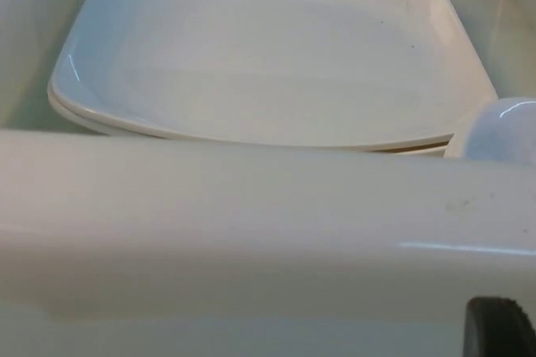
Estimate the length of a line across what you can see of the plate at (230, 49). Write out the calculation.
Actual size ≈ 22.5 cm
Edges: (70, 35), (480, 64)
Size in the image = √((480 - 70)² + (64 - 35)²) = 411 px
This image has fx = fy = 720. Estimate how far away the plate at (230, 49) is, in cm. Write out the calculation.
Depth = focal length · actual size / size in the image = 720 · 22.5 / 411 = 39.4 cm
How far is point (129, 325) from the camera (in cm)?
14.4
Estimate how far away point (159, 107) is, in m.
0.369
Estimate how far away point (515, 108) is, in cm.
31.2
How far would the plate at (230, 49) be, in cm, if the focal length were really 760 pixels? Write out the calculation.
Depth = focal length · actual size / size in the image = 760 · 22.5 / 411 = 41.6 cm
